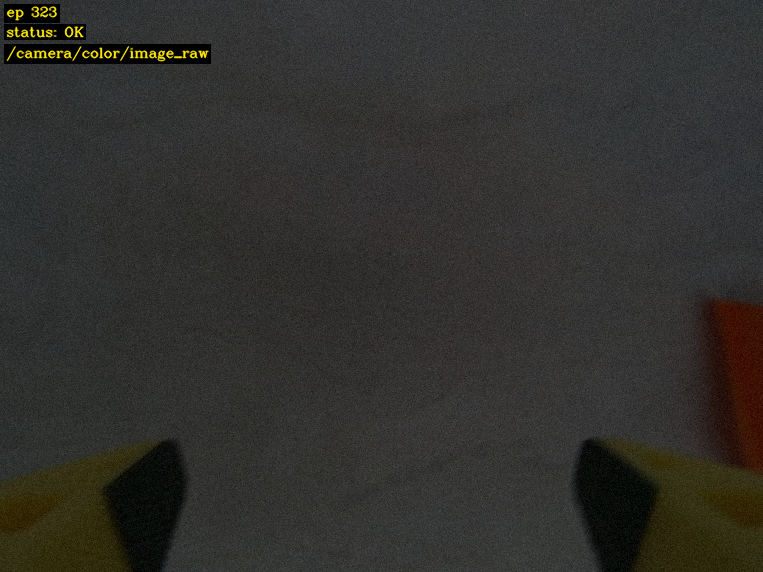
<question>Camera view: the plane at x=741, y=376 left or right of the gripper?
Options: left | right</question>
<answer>right</answer>
